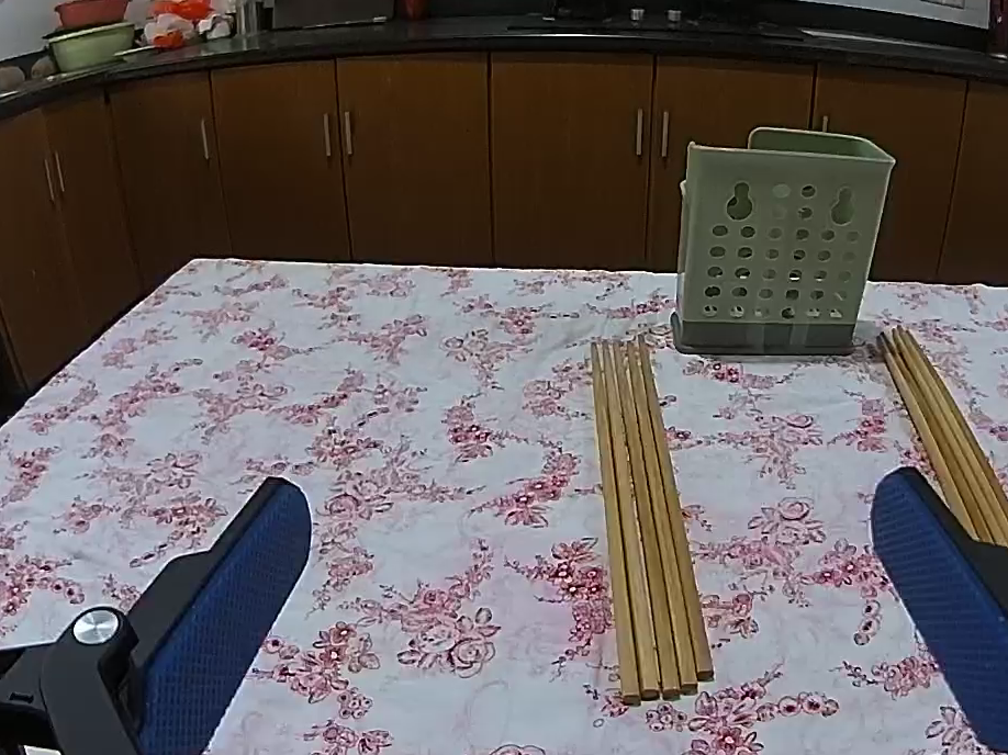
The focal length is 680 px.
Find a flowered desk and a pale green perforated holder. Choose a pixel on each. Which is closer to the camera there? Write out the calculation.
Flowered desk: pixel (376, 407), depth ≈ 38.0 cm
Pale green perforated holder: pixel (776, 254), depth ≈ 42.1 cm
Compare the depths: 38.0 < 42.1
Closer to the camera: flowered desk
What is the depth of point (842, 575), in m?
0.268
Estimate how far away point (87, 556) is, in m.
0.241
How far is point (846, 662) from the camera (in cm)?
22.5
